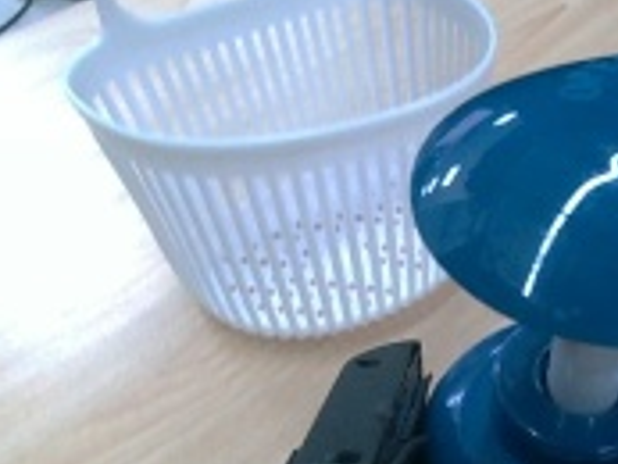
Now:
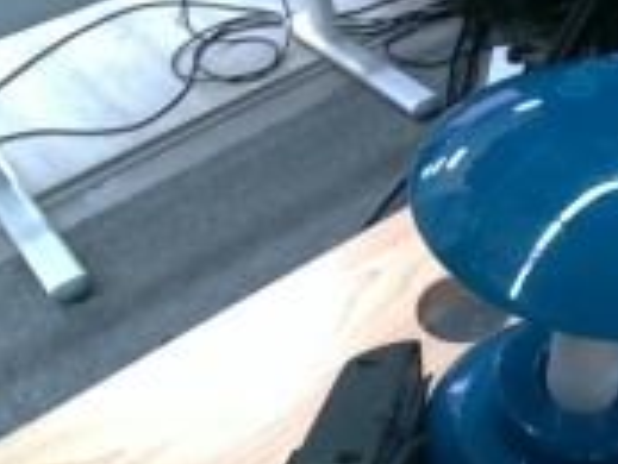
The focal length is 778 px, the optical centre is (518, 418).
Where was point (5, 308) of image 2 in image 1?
out of view
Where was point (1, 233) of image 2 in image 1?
out of view
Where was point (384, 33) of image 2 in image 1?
out of view
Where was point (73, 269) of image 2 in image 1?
out of view
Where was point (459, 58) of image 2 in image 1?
out of view
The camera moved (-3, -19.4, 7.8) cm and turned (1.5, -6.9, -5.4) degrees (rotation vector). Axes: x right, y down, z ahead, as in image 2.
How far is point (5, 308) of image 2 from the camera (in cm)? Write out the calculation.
In image 1: out of view, so can't triangulate
Estimated depth: about 130.3 cm
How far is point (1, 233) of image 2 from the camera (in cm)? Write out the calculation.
In image 1: out of view, so can't triangulate
Estimated depth: about 141.3 cm
